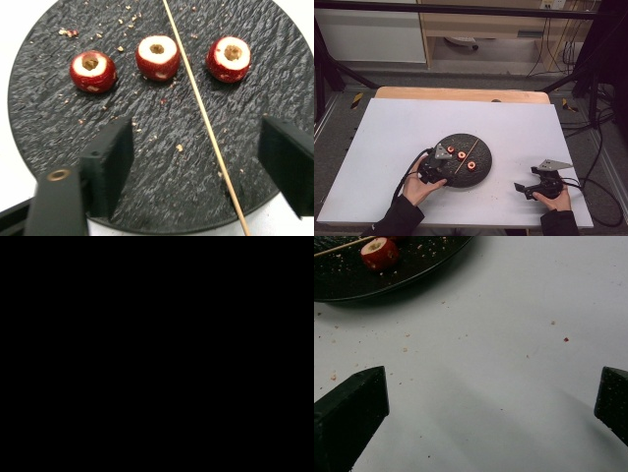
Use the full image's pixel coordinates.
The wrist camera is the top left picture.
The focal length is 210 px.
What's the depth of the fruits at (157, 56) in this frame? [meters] roughly 0.142 meters
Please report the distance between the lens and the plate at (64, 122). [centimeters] roughly 14.2 centimeters
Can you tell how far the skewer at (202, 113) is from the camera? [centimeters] roughly 13.7 centimeters
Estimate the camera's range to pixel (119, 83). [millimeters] roughly 158 millimeters
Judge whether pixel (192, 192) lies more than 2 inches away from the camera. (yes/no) yes
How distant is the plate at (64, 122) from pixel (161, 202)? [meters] roughly 0.080 meters
